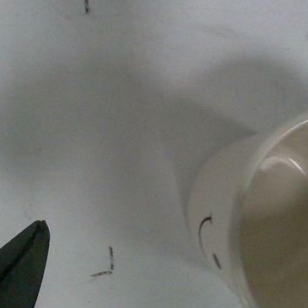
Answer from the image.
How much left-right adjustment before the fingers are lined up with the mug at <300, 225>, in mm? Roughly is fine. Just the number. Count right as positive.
+82

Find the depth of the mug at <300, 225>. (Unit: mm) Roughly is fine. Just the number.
201

